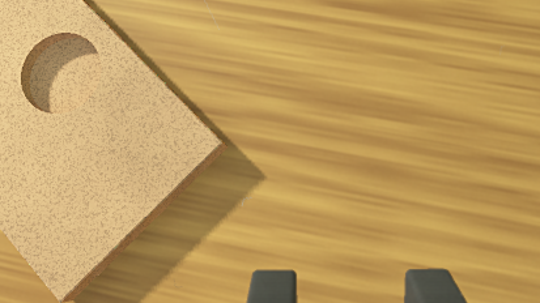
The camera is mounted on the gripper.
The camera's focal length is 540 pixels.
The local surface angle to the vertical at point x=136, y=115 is 90°.
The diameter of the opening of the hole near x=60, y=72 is 0.03 meters.
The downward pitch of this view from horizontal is 76°.
